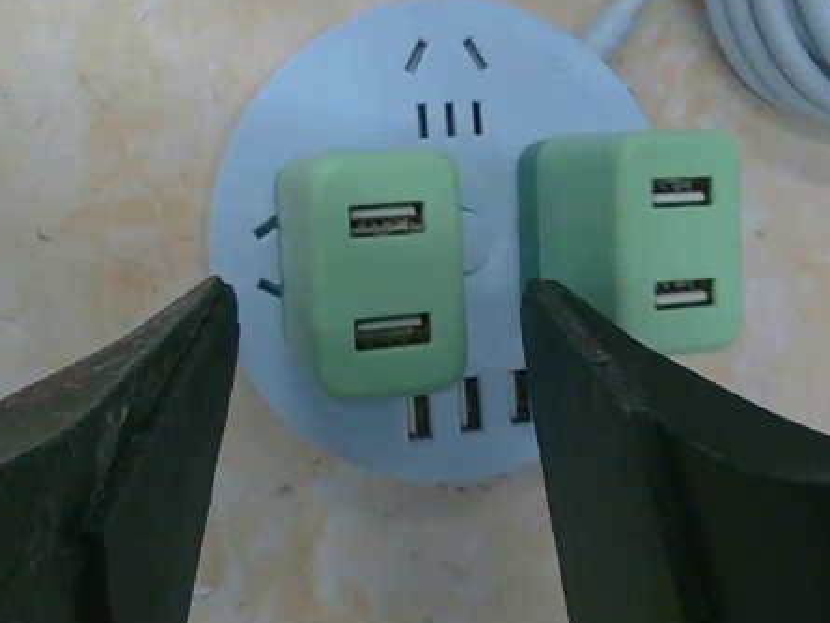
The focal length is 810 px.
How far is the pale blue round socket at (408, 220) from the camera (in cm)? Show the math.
True size ≈ 10.3 cm
Edge pixels: (331, 453), (481, 1)
Apparent size = √((481 - 331)² + (453 - 1)²) = 476 px
Distance from the camera = focal length · true size / apparent size = 810 · 10.3 / 476 = 17.5 cm
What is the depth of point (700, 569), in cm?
6.4
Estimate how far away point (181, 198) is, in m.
0.192
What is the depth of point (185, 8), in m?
0.191
